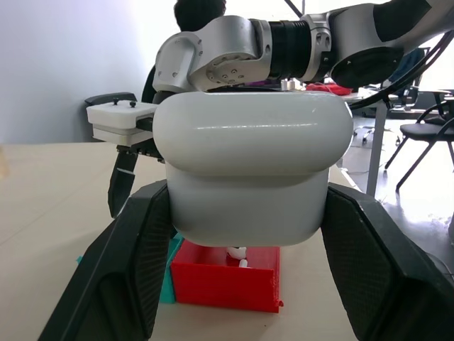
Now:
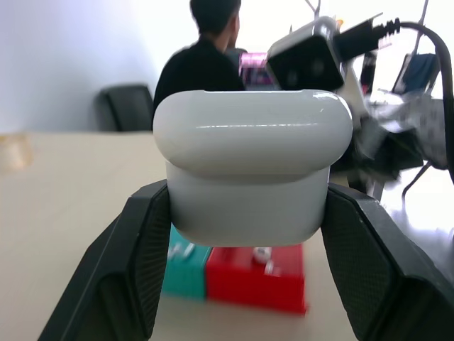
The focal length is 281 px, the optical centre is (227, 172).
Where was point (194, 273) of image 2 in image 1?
hidden
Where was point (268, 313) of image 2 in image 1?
[240, 314]
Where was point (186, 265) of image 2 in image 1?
hidden
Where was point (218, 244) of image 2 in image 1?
on the gripper
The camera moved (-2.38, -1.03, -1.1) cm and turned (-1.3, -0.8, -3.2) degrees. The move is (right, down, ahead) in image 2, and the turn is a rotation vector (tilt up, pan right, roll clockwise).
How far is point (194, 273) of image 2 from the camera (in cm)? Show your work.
Match in image 1: hidden, so can't triangulate
Depth by eye ~ 21.6 cm
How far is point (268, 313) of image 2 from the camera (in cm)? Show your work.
Match in image 1: (240, 314)
Lens distortion: small
Corrected for the turn = (240, 314) rotated by (1.3, 0.8, 3.2) degrees = (236, 307)
Shift in x = 236 - 268 = -32 px
Pixels from centre = 236 - 227 = 9 px
Depth = (focal length * move right - pixels from centre * move ahead) / shift = (281 * (-2.38) - 9 * (-1.1)) / (-32) = (-668.78 - (-9.9)) / (-32) = -658.88 / (-32) = 20.6 cm
